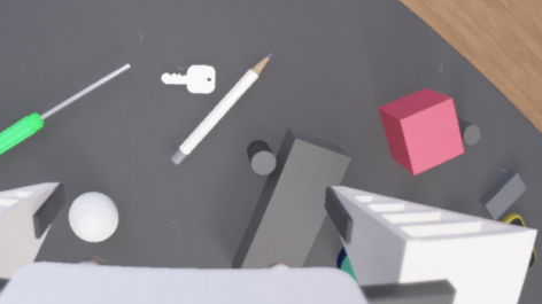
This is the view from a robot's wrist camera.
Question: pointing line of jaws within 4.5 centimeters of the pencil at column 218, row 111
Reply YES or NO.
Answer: YES.

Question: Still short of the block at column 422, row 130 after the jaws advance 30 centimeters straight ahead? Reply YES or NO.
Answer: NO.

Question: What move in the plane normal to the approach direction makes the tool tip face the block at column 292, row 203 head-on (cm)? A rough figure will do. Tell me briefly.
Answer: Roughly 7 centimeters right and 8 centimeters down.

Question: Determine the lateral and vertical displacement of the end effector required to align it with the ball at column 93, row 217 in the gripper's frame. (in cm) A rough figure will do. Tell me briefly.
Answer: Slide 8 centimeters left and 9 centimeters down.

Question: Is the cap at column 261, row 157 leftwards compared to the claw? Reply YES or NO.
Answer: NO.

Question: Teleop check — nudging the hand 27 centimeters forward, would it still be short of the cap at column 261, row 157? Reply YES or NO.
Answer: NO.

